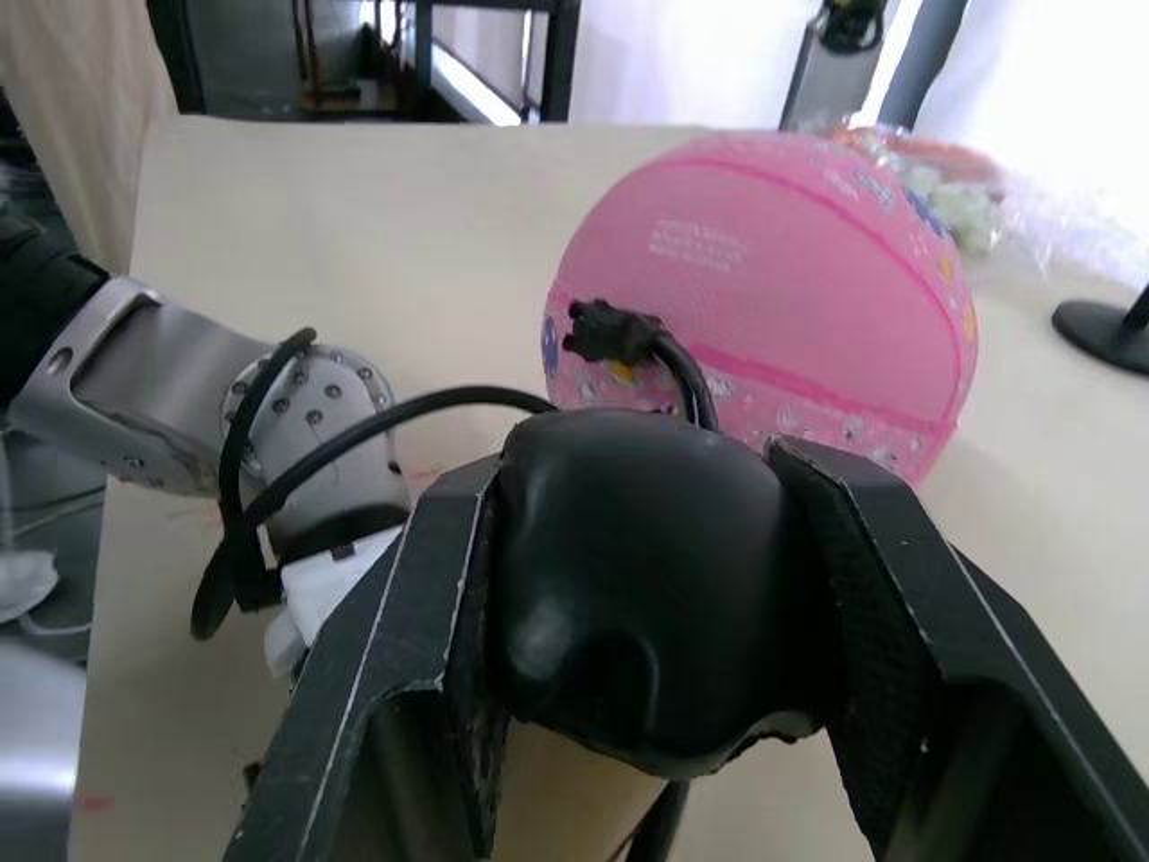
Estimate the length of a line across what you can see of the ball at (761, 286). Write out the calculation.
Actual span ≈ 15.7 cm
Edge pixels: (567, 246), (975, 332)
Span in pixels = √((975 - 567)² + (332 - 246)²) = 417 px
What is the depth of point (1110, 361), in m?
0.506
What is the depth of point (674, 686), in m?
0.063
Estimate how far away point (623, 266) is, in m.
0.248
